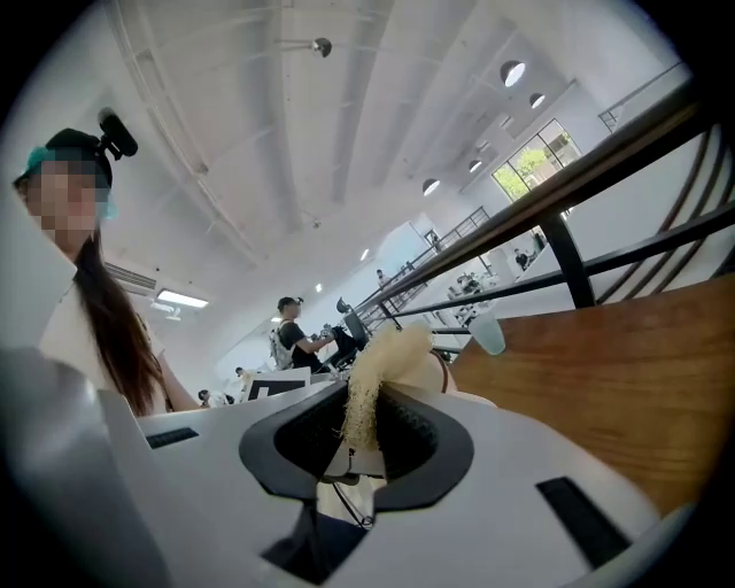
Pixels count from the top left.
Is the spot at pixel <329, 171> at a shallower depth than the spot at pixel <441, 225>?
yes
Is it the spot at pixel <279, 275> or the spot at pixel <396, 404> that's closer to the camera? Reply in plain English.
Between the spot at pixel <279, 275> and the spot at pixel <396, 404>, the one closer to the camera is the spot at pixel <396, 404>.
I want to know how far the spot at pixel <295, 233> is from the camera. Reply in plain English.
The z-distance from the camera to the spot at pixel <295, 233> is 4.10 m.
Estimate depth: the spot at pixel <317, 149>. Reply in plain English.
The z-distance from the camera to the spot at pixel <317, 149> is 2.56 m.
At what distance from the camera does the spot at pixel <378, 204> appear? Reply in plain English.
Along the camera's viewing axis, the spot at pixel <378, 204> is 4.46 m out.
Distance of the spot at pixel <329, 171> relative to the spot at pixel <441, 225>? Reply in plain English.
Measured point to point, the spot at pixel <441, 225> and the spot at pixel <329, 171> are 3.59 m apart.
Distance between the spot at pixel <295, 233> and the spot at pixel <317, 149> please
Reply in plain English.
The spot at pixel <295, 233> and the spot at pixel <317, 149> sit about 2.07 m from each other.
